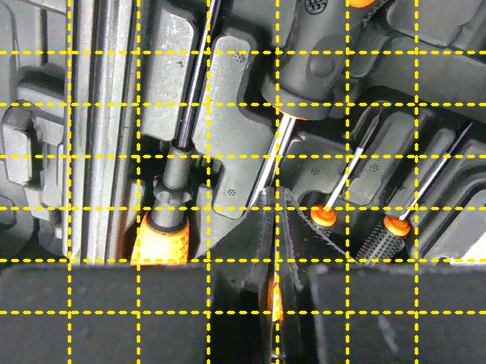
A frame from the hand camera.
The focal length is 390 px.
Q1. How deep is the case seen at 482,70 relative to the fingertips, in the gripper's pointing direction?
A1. 0.024 m

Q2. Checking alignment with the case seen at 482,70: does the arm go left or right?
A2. Right

